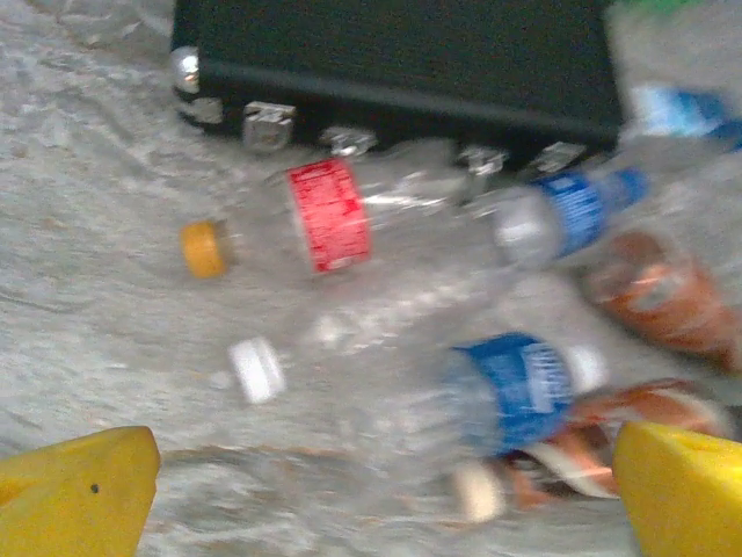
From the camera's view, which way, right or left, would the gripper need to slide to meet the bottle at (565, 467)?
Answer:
Right.
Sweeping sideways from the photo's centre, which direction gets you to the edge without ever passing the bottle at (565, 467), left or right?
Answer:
Left.
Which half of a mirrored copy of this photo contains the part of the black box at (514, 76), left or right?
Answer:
Left.
